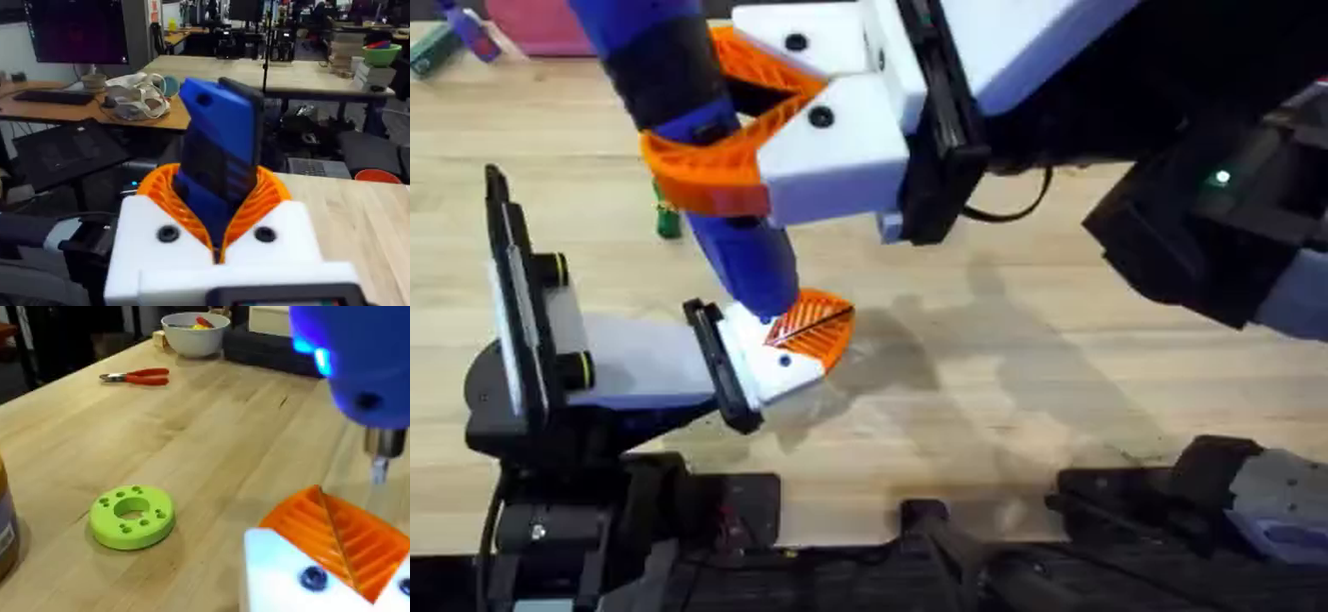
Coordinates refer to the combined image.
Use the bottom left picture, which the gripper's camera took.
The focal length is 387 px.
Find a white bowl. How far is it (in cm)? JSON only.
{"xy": [194, 331], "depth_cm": 80.4}
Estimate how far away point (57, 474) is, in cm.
49.4
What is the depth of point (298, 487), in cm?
48.3
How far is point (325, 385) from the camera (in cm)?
75.9
